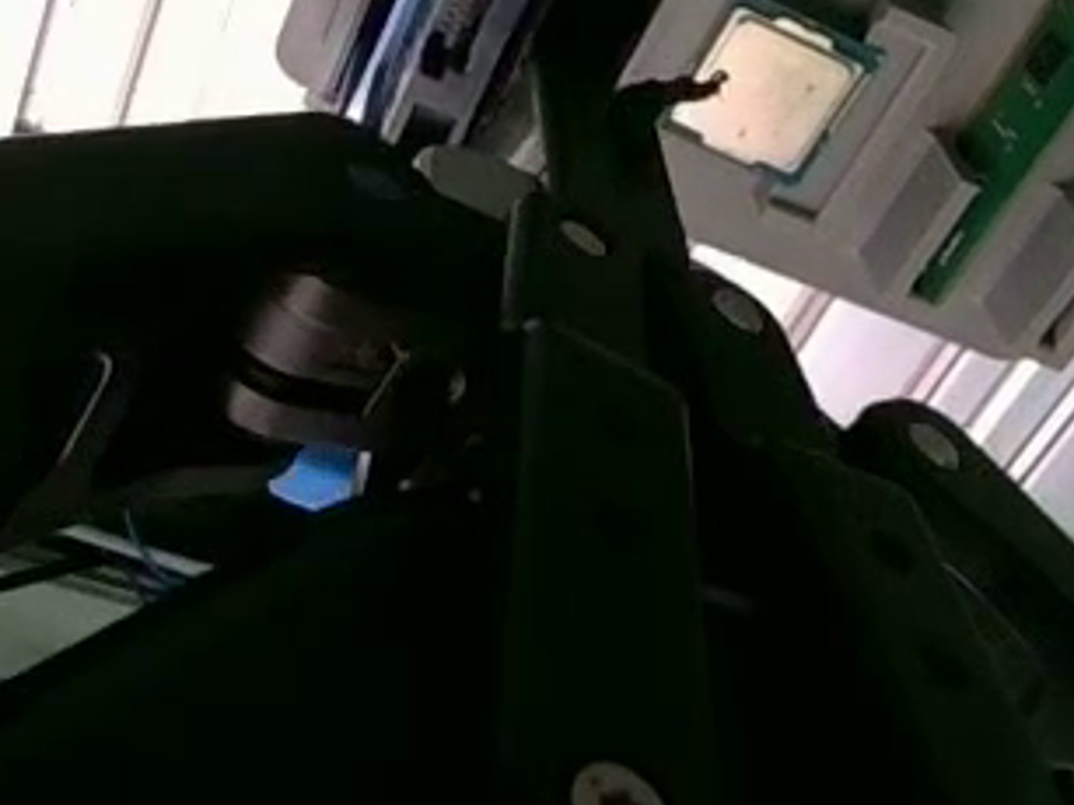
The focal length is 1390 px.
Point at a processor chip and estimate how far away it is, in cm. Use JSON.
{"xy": [788, 82], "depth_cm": 30.3}
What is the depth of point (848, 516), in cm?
9.6
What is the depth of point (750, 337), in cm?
12.4
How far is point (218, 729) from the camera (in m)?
0.068
